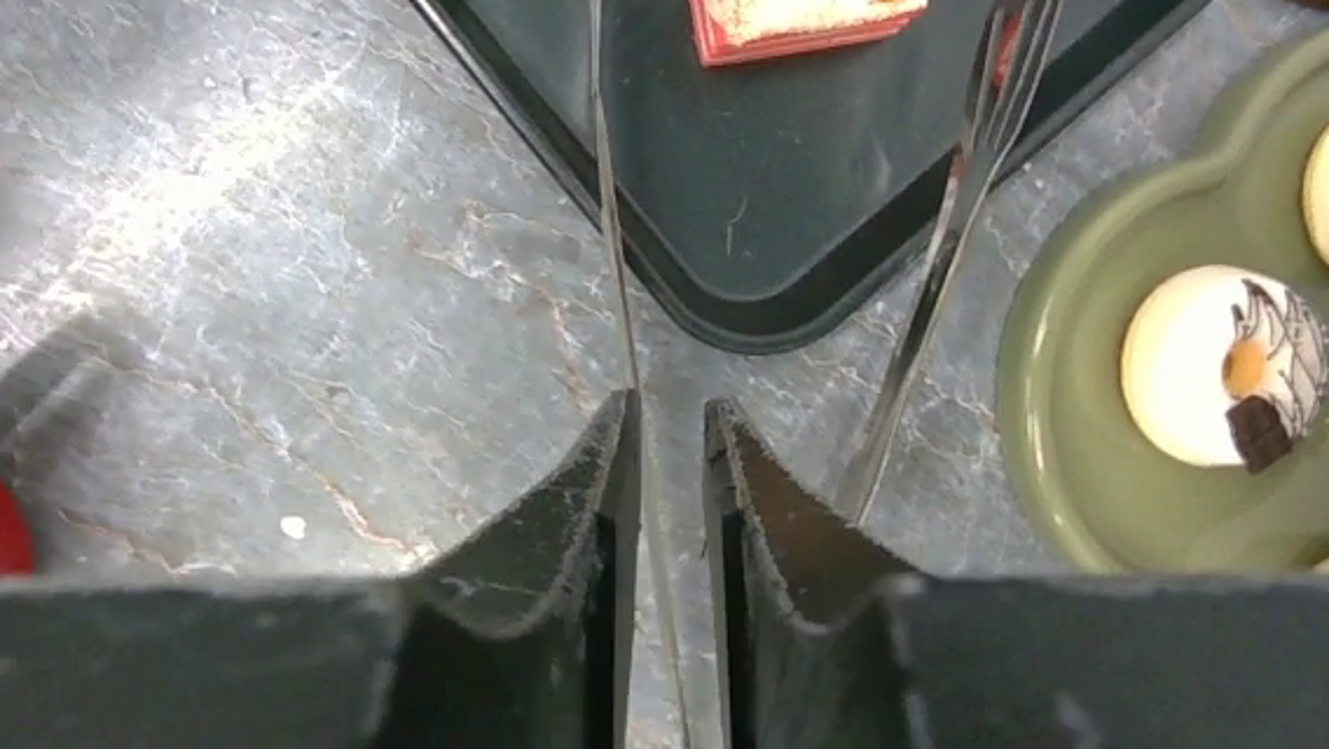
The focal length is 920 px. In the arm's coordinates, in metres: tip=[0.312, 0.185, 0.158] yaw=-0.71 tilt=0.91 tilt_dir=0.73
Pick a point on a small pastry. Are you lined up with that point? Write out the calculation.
Small pastry: at (1224, 347)
Where the gripper would land if lowered straight down: (594, 367)
Gap right in the picture ≈ 0.199 m
Gap up in the picture ≈ 0.005 m
Picture right, in the arm's axes = (cos(yaw), sin(yaw)) = (cos(-0.71), sin(-0.71)) = (0.758, -0.652)
Picture up, in the arm's axes = (-sin(yaw), cos(yaw)) = (0.652, 0.758)
Move = gap right × picture right + gap up × picture up = 0.199 × (0.758, -0.652) + 0.005 × (0.652, 0.758) = (0.154, -0.126) m
New position = tip + move = (0.312, 0.185) + (0.154, -0.126) = (0.466, 0.059) m
Distance to move = √(0.154² + (-0.126)²) = 0.199 m
Lined up (within 0.02 m)? 0.199 ≥ 0.02, so no
